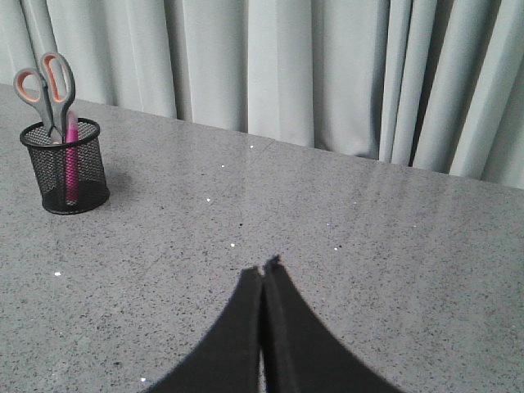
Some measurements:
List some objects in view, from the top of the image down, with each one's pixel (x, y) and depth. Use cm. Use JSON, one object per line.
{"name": "white curtain", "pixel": [436, 85], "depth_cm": 62.2}
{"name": "gray scissors", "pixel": [52, 108], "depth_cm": 49.7}
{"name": "pink marker", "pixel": [72, 133], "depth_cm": 50.5}
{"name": "black mesh pen holder", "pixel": [70, 178], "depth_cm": 49.3}

